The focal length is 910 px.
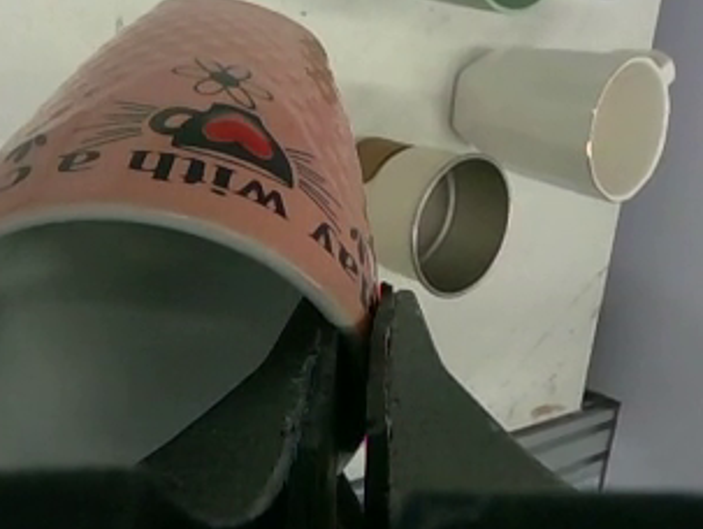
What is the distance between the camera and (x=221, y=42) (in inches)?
6.50

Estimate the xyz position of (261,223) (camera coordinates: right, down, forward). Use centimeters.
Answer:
(-1.2, -0.6, 12.6)

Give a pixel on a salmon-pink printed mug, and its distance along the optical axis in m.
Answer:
[149, 244], 0.172 m

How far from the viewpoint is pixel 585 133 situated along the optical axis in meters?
0.476

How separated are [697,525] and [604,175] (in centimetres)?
50.5

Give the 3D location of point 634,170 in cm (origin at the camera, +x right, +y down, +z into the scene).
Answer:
(16.8, -5.6, 52.5)

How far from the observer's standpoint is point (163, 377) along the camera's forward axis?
17.2 cm

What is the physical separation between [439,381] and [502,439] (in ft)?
0.059

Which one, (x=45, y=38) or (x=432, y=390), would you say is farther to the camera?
(x=45, y=38)

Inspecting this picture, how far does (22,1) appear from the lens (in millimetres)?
374

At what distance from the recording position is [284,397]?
106 mm

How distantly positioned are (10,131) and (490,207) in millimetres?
251

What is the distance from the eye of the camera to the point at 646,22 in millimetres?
691

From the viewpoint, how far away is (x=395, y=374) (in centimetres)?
10.1

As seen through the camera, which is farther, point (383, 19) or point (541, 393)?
point (541, 393)

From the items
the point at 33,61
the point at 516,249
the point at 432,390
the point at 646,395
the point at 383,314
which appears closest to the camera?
the point at 432,390

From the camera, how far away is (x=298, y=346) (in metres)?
0.121

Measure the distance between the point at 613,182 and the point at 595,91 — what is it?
64mm
